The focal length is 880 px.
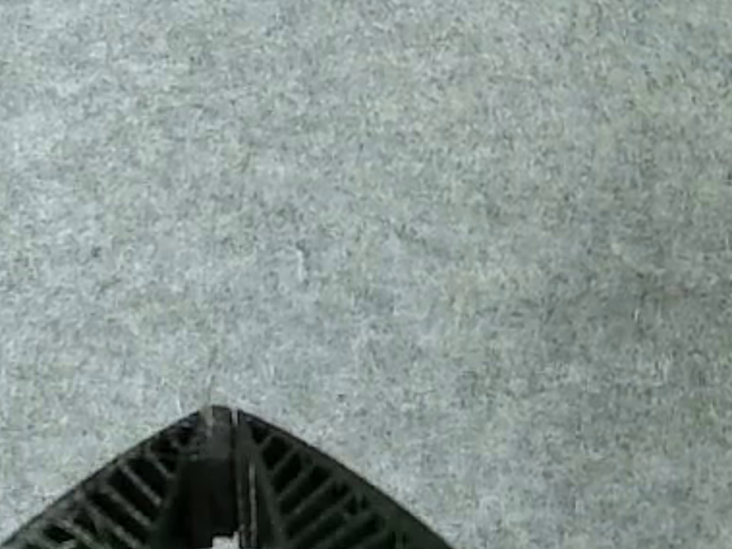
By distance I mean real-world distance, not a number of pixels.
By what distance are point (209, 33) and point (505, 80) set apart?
0.118 m

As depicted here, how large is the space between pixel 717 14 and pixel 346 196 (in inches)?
6.36

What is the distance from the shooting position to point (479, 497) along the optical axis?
0.322 m

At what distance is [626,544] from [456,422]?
7.2cm

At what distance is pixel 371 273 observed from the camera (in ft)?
1.101

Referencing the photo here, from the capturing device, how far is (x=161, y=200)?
1.101 ft

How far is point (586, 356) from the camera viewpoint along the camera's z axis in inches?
13.17

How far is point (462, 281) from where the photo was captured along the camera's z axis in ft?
1.107

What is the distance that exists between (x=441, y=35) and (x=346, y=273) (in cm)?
10.3

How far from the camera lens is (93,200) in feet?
1.096

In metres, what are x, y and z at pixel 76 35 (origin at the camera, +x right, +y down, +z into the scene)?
(-0.117, -0.096, 0.346)

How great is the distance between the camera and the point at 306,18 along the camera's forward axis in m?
0.354

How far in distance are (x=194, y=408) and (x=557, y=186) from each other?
0.530ft

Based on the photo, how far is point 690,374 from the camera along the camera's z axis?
1.101ft

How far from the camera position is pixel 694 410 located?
1.093 ft

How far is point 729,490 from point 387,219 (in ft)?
0.509

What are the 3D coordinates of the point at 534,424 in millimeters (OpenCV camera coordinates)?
(61, 55, 329)

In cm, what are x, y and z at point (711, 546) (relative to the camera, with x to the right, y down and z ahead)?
(12.1, 9.6, 32.5)
